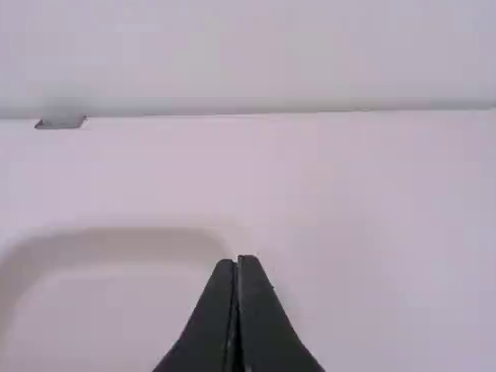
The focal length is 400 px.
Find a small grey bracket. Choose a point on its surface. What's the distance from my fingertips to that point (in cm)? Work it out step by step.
Where the fingertips would meet: at (240, 279), depth ≈ 9.5 cm
Small grey bracket: at (56, 121), depth ≈ 57.3 cm
Ahead = object depth - fingertip depth = 57.3 - 9.5 = 47.8 cm
Right of the fingertips ≈ -26.4 cm
Down from the fingertips ≈ -5.3 cm
Distance = √(ahead² + right² + down²) = √(47.8² + (-26.4)² + (-5.3)²) = 54.9 cm
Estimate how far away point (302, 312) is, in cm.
30.1
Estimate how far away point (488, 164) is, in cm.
46.6
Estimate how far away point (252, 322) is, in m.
0.064
